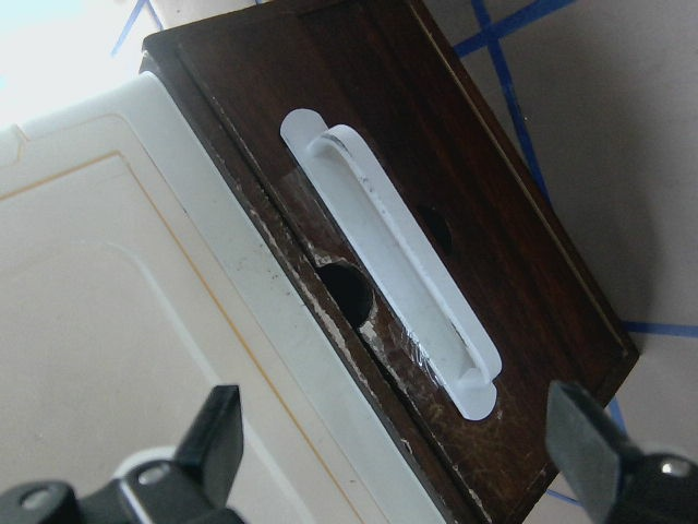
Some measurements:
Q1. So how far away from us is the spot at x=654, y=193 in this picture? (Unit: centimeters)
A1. 33 centimeters.

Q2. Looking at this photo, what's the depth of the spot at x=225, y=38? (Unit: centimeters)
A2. 28 centimeters.

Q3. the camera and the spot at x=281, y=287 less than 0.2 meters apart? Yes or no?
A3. No.

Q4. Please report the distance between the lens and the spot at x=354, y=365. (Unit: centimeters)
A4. 27 centimeters.

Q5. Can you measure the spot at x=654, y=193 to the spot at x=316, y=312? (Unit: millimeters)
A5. 229 millimeters.

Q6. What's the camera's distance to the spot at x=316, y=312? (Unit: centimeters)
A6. 27 centimeters.

